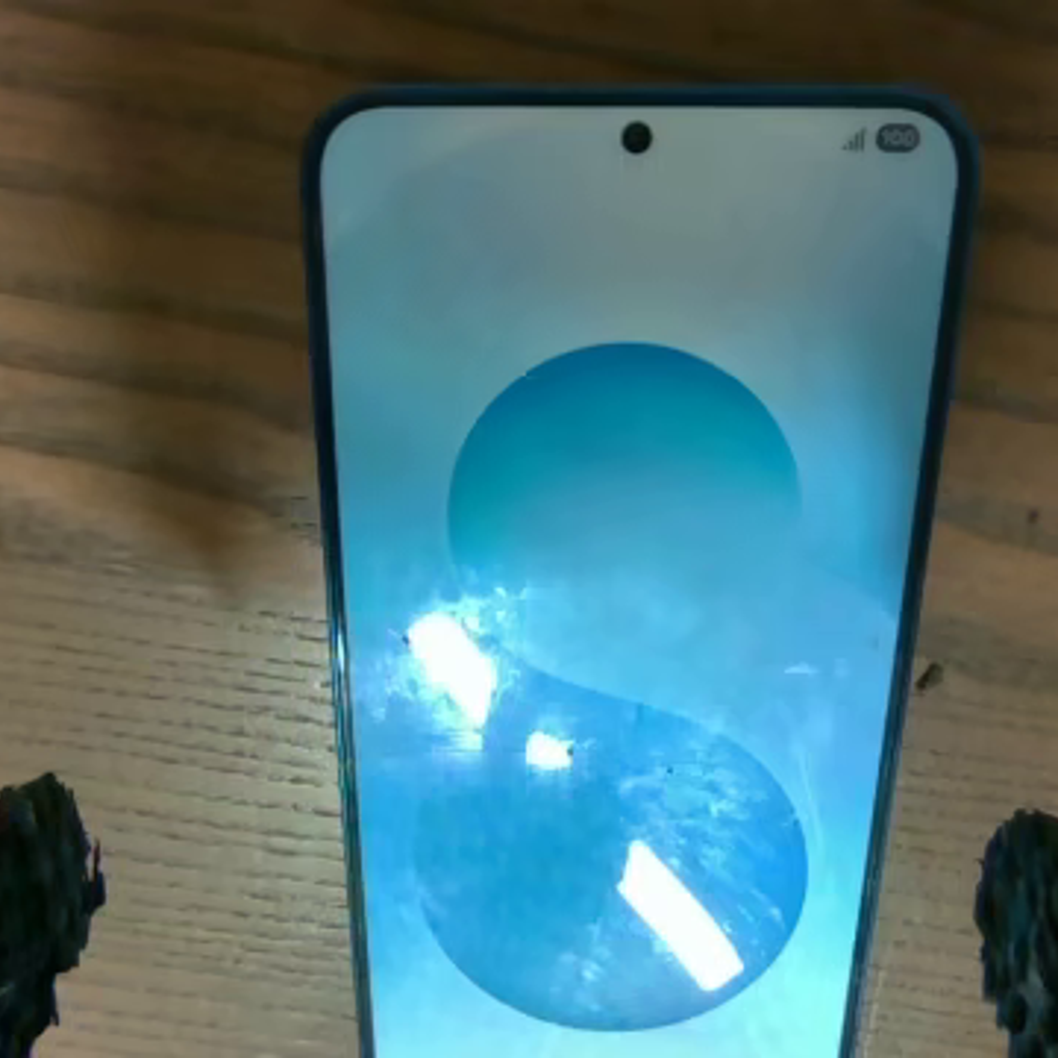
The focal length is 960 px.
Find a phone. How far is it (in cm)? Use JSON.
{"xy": [639, 274], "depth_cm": 10.8}
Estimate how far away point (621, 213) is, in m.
0.106
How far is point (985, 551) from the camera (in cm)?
12.7
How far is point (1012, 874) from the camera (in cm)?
9.2
